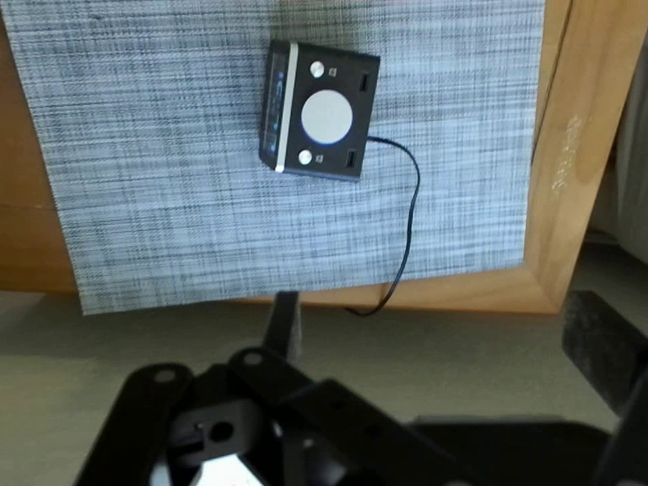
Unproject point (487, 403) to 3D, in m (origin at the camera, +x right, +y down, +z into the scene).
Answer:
(0.178, 0.174, 0.532)

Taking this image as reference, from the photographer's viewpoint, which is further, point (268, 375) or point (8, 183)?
point (8, 183)

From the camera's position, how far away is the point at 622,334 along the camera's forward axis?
0.416 ft

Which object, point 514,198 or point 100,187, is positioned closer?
point 100,187

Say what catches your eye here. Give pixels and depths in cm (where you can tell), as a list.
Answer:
- smaller silver button (318,68): 37.1 cm
- thin black cord (410,222)
- large round white button (327,117): 38.2 cm

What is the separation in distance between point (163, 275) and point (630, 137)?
28.78 inches

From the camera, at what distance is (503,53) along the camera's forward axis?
0.445 metres

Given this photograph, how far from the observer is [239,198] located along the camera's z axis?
1.533 feet

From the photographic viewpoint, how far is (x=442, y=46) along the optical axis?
43.8 cm

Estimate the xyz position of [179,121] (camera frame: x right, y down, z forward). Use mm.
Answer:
(-126, -106, 437)

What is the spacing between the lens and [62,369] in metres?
0.508

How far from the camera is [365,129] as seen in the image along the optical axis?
390 mm

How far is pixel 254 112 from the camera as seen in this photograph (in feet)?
1.450

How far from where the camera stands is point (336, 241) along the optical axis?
0.490 meters

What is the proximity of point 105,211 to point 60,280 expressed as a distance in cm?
8.4

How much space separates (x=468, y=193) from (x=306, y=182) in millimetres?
162

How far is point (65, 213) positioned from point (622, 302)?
31.83 inches

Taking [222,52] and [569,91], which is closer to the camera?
[222,52]
